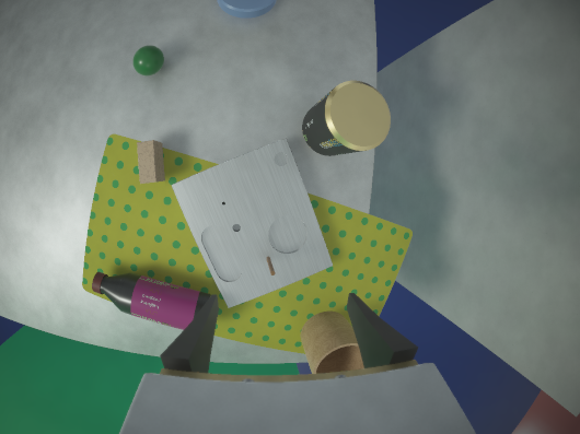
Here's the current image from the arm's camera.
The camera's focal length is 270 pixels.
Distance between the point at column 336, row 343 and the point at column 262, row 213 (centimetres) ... 19
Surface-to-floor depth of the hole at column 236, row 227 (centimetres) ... 1
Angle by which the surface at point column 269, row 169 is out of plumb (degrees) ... 89
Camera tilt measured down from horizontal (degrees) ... 76
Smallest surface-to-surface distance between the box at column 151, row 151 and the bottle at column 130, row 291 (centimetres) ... 12
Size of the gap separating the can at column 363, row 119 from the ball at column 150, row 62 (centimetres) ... 20
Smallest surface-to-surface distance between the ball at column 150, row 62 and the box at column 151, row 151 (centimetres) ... 9
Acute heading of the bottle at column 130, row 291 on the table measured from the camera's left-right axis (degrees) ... 16
